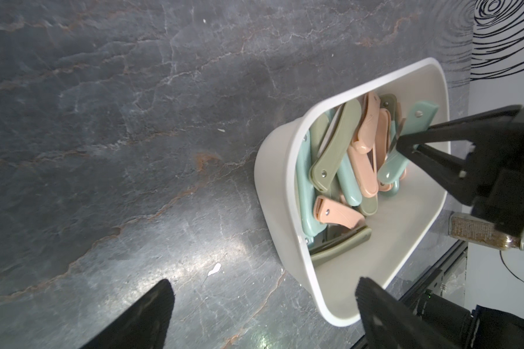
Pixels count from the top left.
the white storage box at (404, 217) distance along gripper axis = 12.4 cm.
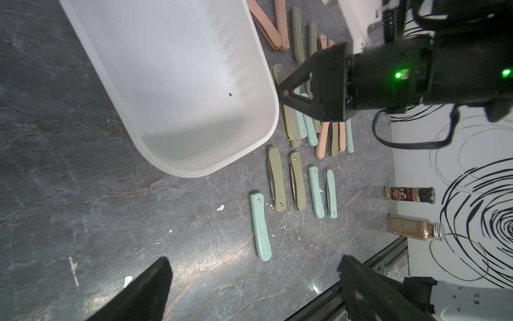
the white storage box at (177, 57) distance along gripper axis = 18.8 cm.
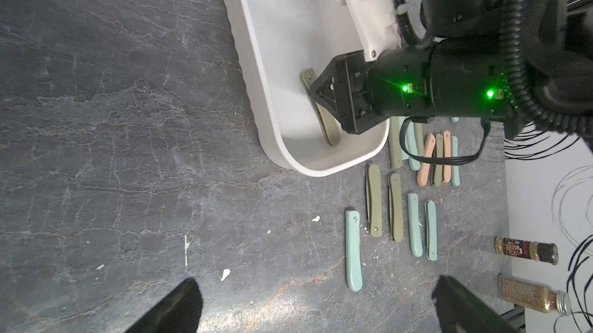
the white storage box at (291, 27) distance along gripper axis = 28.9 cm.
